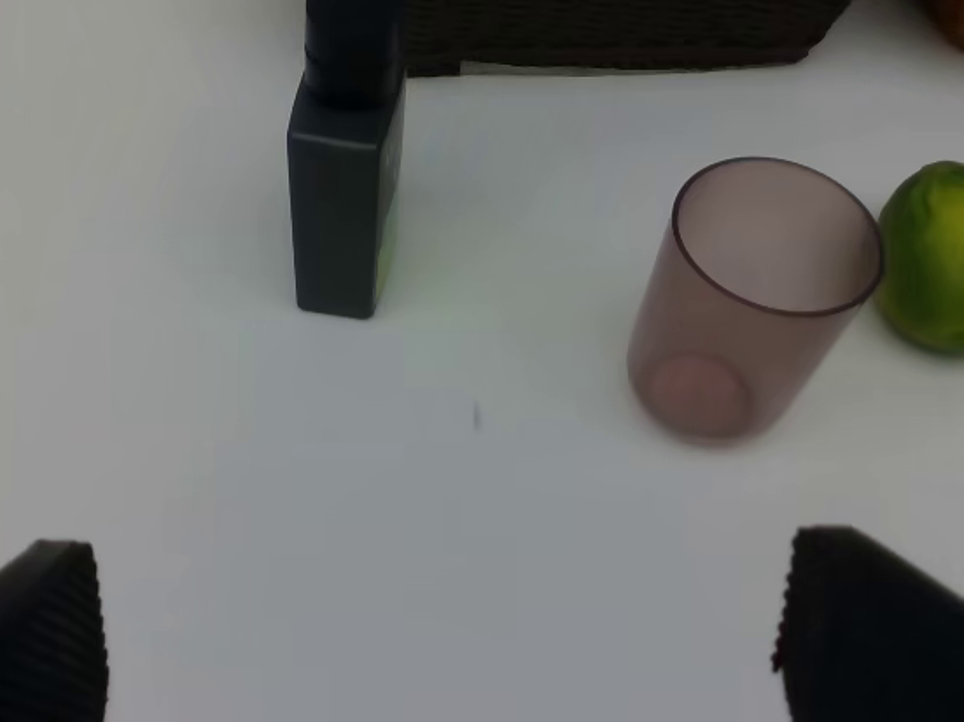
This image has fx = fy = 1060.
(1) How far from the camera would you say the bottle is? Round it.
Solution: 37 cm
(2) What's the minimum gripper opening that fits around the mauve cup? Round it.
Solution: 7 cm
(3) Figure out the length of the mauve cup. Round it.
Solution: 11 cm
